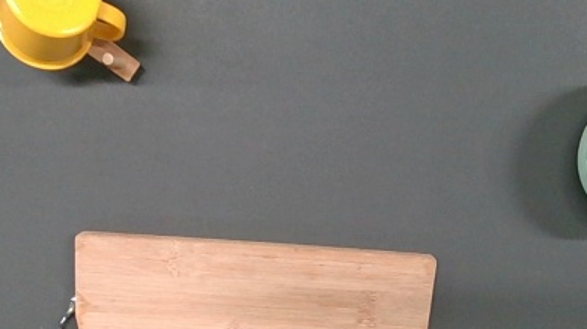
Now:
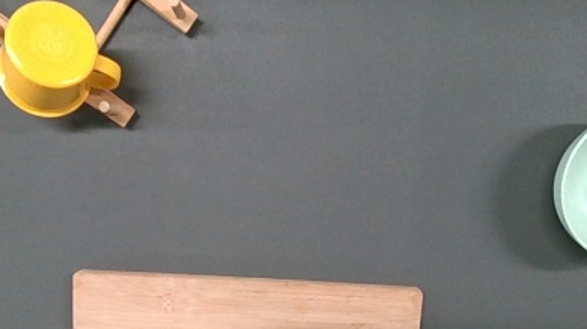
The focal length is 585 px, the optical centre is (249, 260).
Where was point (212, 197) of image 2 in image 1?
[221, 157]
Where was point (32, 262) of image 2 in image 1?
[32, 222]
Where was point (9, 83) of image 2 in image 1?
[7, 31]
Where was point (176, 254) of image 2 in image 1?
[182, 216]
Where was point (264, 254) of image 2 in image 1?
[273, 218]
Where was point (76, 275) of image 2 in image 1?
[78, 237]
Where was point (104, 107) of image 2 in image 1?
[108, 59]
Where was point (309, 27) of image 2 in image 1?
out of view
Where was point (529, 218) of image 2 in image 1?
[549, 185]
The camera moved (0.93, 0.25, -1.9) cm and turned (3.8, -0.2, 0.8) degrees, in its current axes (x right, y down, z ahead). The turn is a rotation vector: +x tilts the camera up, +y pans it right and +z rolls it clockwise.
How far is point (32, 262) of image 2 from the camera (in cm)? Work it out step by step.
Same point in image 1: (32, 222)
Lens distortion: small
Without the rotation = (32, 222) rotated by (-3.8, 0.2, -0.8) degrees = (34, 264)
Parallax in x = 34 - 32 = 2 px, too small to triangulate
Depth by eye ≈ 56.7 cm
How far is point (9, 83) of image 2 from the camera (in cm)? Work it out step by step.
Same point in image 1: (7, 31)
Lens distortion: small
Without the rotation = (7, 31) rotated by (-3.8, 0.2, -0.8) degrees = (12, 78)
Parallax in y = 78 - 83 = -5 px, too small to triangulate
Depth by eye ≈ 46.9 cm
